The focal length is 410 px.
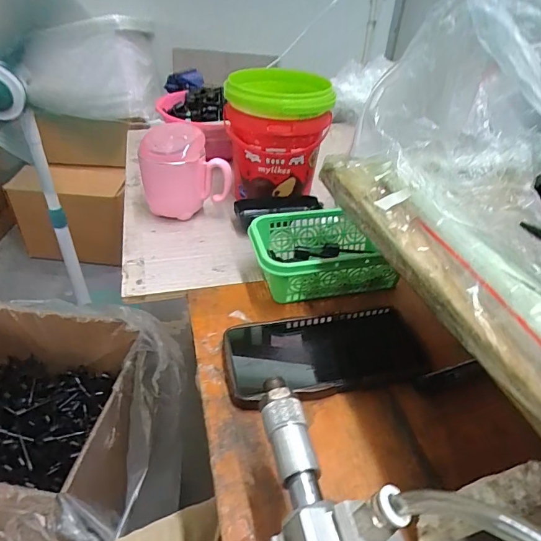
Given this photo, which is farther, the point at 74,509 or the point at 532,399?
the point at 74,509

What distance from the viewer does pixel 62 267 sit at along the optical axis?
5.137 ft

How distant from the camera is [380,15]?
1530 mm

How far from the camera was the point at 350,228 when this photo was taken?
45.4 centimetres

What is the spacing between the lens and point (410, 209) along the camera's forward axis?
0.893 ft

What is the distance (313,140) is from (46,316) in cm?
57.7

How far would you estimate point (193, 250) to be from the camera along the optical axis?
471 millimetres

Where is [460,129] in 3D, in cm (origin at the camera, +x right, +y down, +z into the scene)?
(13.4, -10.0, 28.9)

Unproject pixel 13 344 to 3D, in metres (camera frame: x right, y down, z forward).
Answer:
(-0.504, 0.144, 0.798)

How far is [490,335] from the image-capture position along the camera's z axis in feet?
0.618

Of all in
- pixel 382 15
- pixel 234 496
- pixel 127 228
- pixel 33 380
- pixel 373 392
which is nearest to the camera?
pixel 234 496

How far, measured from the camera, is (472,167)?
12.04 inches

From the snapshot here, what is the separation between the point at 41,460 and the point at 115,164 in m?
1.088

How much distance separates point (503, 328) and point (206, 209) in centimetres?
42.1

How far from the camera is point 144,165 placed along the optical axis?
1.539 ft

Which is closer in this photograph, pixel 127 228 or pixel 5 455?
pixel 127 228

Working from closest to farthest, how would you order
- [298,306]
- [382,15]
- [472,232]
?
[472,232] < [298,306] < [382,15]

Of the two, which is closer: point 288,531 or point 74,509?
point 288,531

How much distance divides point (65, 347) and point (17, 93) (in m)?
0.504

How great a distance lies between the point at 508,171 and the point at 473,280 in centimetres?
12.6

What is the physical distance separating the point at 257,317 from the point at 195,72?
0.596 metres

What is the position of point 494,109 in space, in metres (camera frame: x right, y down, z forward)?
(0.189, -0.136, 0.343)

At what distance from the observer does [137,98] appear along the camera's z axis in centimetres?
145.2
